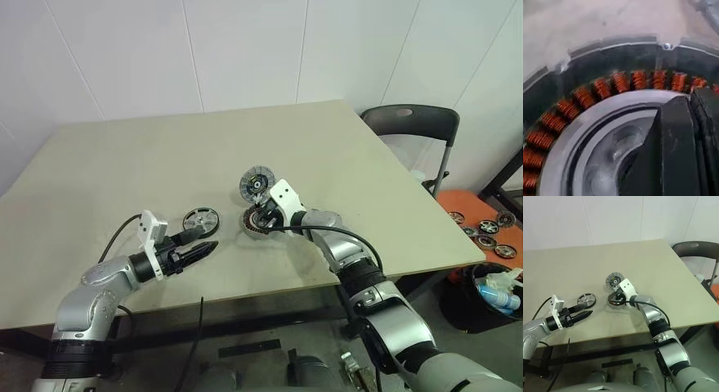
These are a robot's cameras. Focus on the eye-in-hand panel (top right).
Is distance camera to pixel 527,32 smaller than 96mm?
Nope
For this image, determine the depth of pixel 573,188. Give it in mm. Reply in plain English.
Pixel 573,188 appears at a camera distance of 96mm.
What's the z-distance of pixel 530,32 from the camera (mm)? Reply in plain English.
The camera is separated from pixel 530,32 by 157mm.
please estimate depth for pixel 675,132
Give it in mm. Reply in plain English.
The range from the camera to pixel 675,132 is 71mm.
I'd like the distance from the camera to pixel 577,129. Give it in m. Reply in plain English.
The z-distance from the camera to pixel 577,129 is 0.105m.
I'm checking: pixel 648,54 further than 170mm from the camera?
Nope
